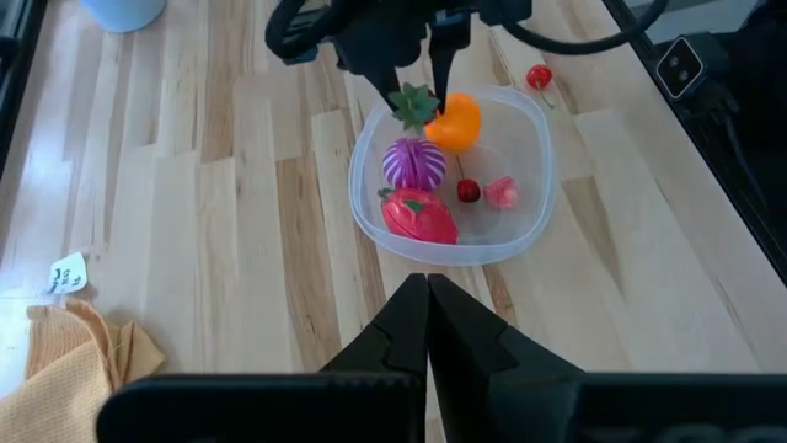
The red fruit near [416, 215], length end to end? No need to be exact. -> 60 millimetres
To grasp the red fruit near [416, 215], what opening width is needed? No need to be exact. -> 40 millimetres
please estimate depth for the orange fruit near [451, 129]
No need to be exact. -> 362 millimetres
